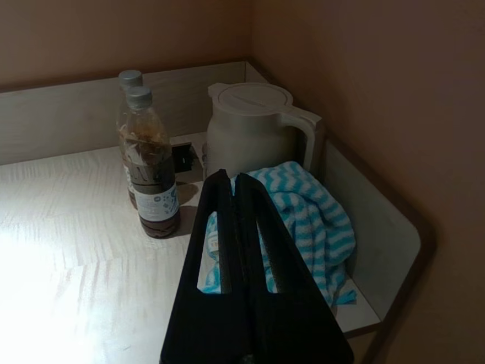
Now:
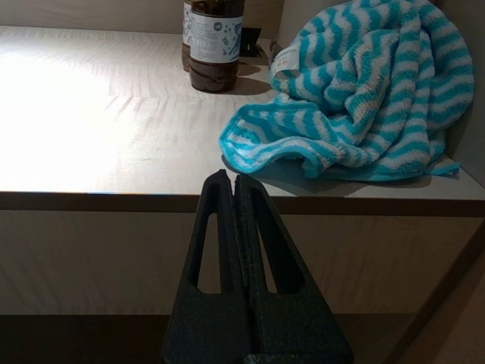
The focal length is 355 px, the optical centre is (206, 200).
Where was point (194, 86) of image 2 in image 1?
[146, 233]
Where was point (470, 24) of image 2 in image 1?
[345, 189]
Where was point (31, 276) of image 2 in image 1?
out of view
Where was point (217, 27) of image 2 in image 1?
[157, 199]
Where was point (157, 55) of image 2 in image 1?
[107, 188]
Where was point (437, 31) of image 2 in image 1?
[323, 204]
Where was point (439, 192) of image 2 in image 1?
[343, 323]
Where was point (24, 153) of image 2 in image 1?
out of view
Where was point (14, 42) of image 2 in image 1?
out of view
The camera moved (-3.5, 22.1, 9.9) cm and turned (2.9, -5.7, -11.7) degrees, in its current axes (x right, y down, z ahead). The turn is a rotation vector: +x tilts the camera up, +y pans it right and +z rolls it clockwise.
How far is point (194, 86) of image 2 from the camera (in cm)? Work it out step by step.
Same point in image 1: (146, 233)
Lens distortion: small
Corrected for the turn = (146, 233) rotated by (-2.9, 5.7, 11.7) degrees = (174, 241)
Parallax in y = 241 − 86 = 155 px
Pixels from centre = 241 − 200 = 41 px
Depth = (focal length × move down − pixels from centre × move ahead) / parallax = (355 × 22.1 − 41 × 9.9) / 155 = (7845.5 − 405.9) / 155 = 7439.6 / 155 = 48.0 cm
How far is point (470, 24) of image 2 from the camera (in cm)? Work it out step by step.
Same point in image 1: (345, 189)
Lens distortion: small
Corrected for the turn = (345, 189) rotated by (-2.9, 5.7, 11.7) degrees = (385, 240)
Parallax in y = 240 − 24 = 216 px
Pixels from centre = 240 − 200 = 40 px
Depth = (focal length × move down − pixels from centre × move ahead) / parallax = (355 × 22.1 − 40 × 9.9) / 216 = (7845.5 − 396) / 216 = 7449.5 / 216 = 34.5 cm
